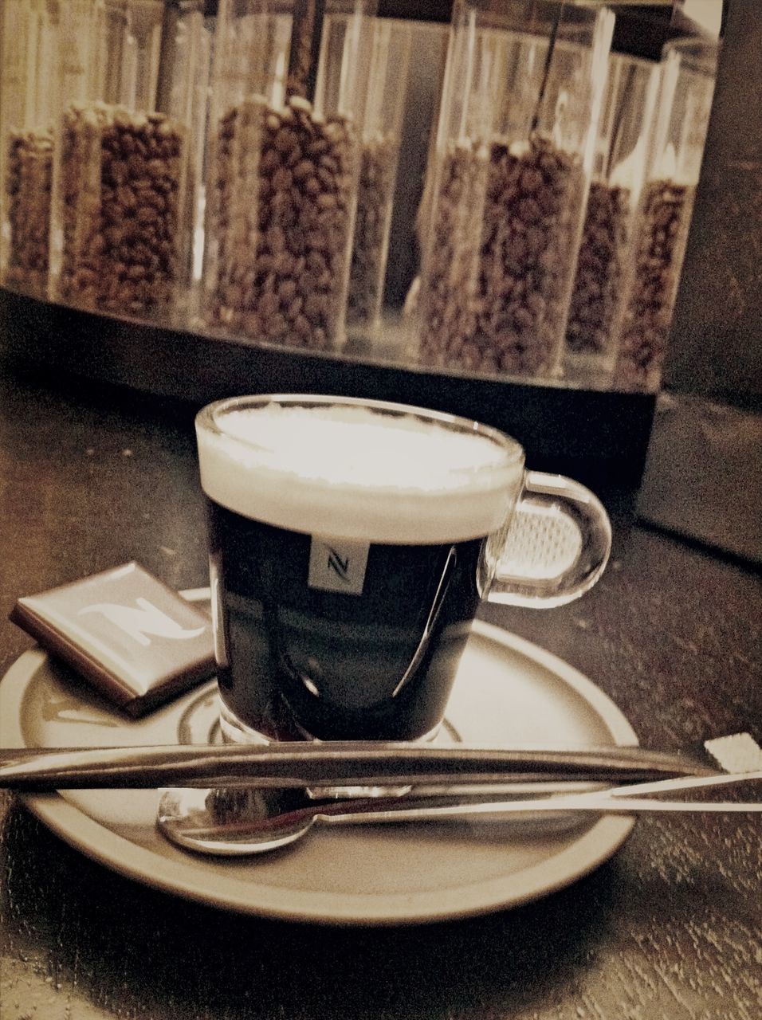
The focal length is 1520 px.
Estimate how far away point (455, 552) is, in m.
0.339
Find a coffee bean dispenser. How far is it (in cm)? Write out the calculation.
Pixel: (666, 213)
Edges: (635, 388), (697, 39)
Apparent size = √((697 - 635)² + (388 - 39)²) = 354 px
True size ≈ 16.0 cm
Distance = focal length · true size / apparent size = 1520 · 16.0 / 354 = 68.7 cm
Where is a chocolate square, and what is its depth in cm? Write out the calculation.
Pixel: (123, 634)
Edges: (19, 600), (214, 665)
Apparent size = √((214 - 19)² + (665 - 600)²) = 206 px
True size ≈ 4.9 cm
Distance = focal length · true size / apparent size = 1520 · 4.9 / 206 = 36.2 cm
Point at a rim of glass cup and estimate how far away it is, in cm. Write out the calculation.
Pixel: (389, 408)
Edges: (202, 408), (520, 445)
Apparent size = √((520 - 202)² + (445 - 408)²) = 320 px
True size ≈ 7.9 cm
Distance = focal length · true size / apparent size = 1520 · 7.9 / 320 = 37.5 cm
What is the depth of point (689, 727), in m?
0.397
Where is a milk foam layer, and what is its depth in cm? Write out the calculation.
Pixel: (359, 474)
Edges: (200, 456), (518, 490)
Apparent size = √((518 - 200)² + (490 - 456)²) = 320 px
True size ≈ 7.1 cm
Distance = focal length · true size / apparent size = 1520 · 7.1 / 320 = 33.7 cm
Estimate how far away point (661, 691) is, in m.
0.420
